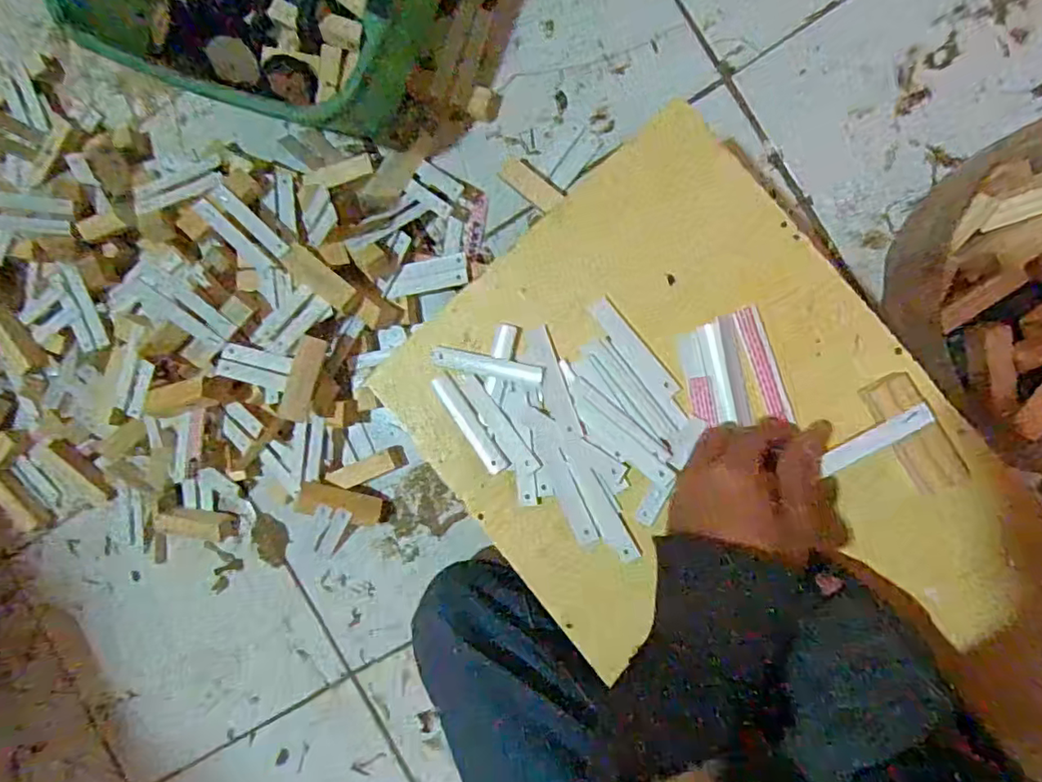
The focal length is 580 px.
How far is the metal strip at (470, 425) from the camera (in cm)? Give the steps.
Edges: (436, 377), (501, 472)
True span ≈ 8.3 cm
Span in the image = sqrt((501 - 436)^2 + (472 - 377)^2) = 115 px
Distance from the camera = focal length * true span / span in the image = 580 * 8.3 / 115 = 41.9 cm
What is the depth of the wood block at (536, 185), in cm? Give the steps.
Edges: (504, 162), (557, 206)
True span ≈ 6.5 cm
Span in the image = sqrt((557 - 504)^2 + (206 - 162)^2) = 69 px
Distance from the camera = focal length * true span / span in the image = 580 * 6.5 / 69 = 54.6 cm
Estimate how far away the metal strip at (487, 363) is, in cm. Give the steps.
Edges: (431, 355), (543, 378)
True span ≈ 8.3 cm
Span in the image = sqrt((543 - 431)^2 + (378 - 355)^2) = 114 px
Distance from the camera = focal length * true span / span in the image = 580 * 8.3 / 114 = 42.2 cm
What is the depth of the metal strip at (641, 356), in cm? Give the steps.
Edges: (595, 303), (673, 399)
True span ≈ 8.7 cm
Span in the image = sqrt((673 - 595)^2 + (399 - 303)^2) = 124 px
Distance from the camera = focal length * true span / span in the image = 580 * 8.7 / 124 = 40.7 cm
